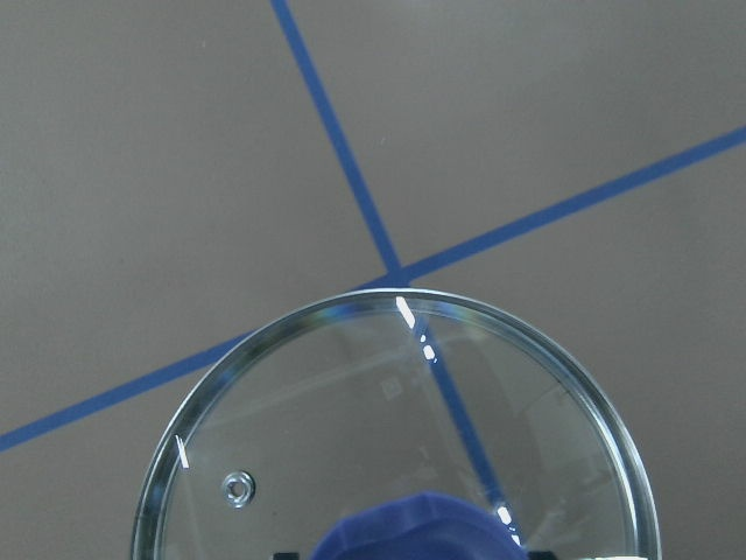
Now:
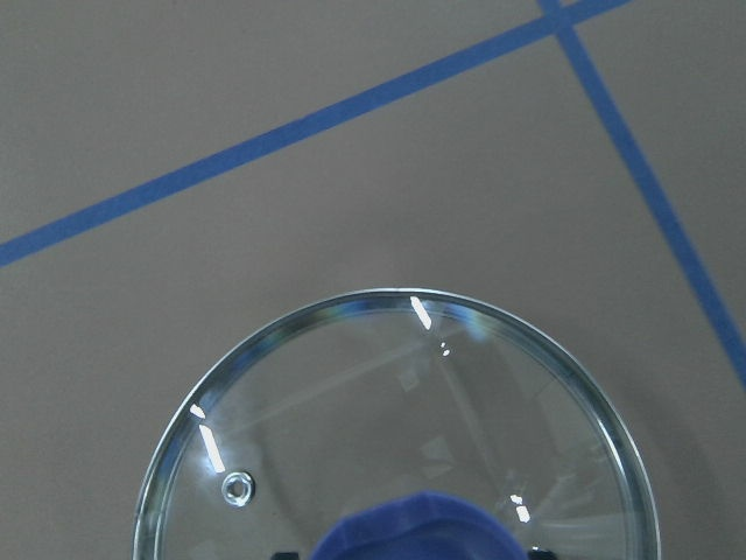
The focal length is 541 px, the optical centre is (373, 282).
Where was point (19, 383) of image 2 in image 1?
[3, 541]
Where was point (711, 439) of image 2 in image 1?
out of view
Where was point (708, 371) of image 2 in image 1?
out of view
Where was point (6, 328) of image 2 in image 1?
out of view
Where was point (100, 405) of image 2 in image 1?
out of view
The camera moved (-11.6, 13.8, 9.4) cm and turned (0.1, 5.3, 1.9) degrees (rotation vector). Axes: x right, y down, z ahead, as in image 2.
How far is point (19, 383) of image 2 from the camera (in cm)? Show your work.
Same point in image 1: (3, 541)
Lens distortion: small
Corrected for the turn = (3, 541) rotated by (-0.1, -5.3, -1.9) degrees = (-66, 575)
Shift in y = 575 − 383 = 192 px
Pixels from centre = 575 − 282 = 293 px
Depth = (focal length × move down − pixels from centre × move ahead) / shift = (541 × 13.8 − 293 × 9.4) / 192 = (7465.8 − 2754.2) / 192 = 4711.6 / 192 = 24.5 cm
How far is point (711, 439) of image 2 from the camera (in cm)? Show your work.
Same point in image 1: out of view, so can't triangulate
Estimated depth ≈ 24.0 cm
